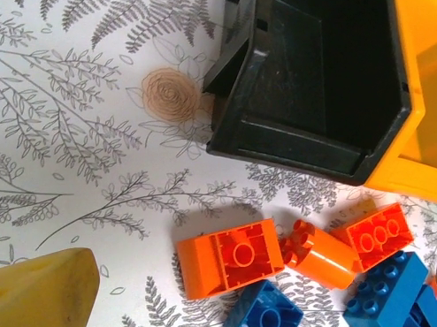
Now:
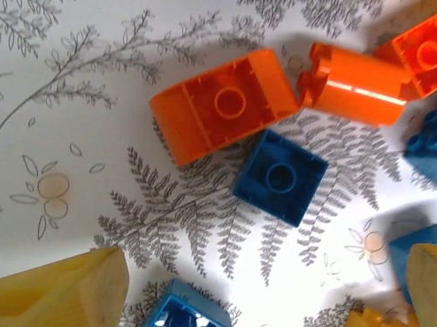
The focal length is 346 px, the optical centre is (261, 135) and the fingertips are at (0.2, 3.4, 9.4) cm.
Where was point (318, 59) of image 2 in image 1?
[306, 234]
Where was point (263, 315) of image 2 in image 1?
out of view
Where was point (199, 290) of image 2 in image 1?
out of view
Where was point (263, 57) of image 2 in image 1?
[269, 224]
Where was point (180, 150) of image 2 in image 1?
[199, 287]
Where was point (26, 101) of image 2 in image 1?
[76, 220]
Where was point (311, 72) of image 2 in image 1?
[295, 241]
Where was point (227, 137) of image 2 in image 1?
[239, 282]
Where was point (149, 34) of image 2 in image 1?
[184, 187]
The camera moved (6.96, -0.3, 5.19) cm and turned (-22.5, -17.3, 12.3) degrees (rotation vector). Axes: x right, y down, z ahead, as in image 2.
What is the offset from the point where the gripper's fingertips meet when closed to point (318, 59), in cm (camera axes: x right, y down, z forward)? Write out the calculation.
Match in image 1: (306, 234)
Lens distortion: small
With the camera's turn undone = (306, 234) rotated by (22.5, 17.3, -12.3) degrees = (425, 73)
Shift in x = 425 - 318 = 107 px
Pixels from centre = 425 - 261 = 164 px
Depth = (focal length * move right - pixels from centre * move ahead) / shift = (346 * 6.96 - 164 * 5.19) / 107 = (2408.16 - 851.16) / 107 = 1557 / 107 = 14.6 cm
Right of the camera = (x - centre x) * depth / focal length = (318 - 261) * 14.6 / 346 = 2.4 cm
Down from the camera = (y - centre y) * depth / focal length = (59 - 135) * 14.6 / 346 = -3.2 cm
Offset = (right, down, depth) - fingertips = (2.4, -3.2, 14.6) - (0.2, 3.4, 9.4) = (2.2, -6.6, 5.2) cm
If I closed now, would that point be between the fingertips? no
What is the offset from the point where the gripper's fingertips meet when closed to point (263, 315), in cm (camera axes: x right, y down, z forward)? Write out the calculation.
Match in image 1: out of view, so can't triangulate
Depth by eye ≈ 16.5 cm
Right of the camera = (x - centre x) * depth / focal length = (263 - 261) * 16.5 / 346 = 0.1 cm
Down from the camera = (y - centre y) * depth / focal length = (315 - 135) * 16.5 / 346 = 8.6 cm
Offset = (right, down, depth) - fingertips = (0.1, 8.6, 16.5) - (0.2, 3.4, 9.4) = (-0.1, 5.2, 7.1) cm
If I closed now, would that point be between the fingertips? no
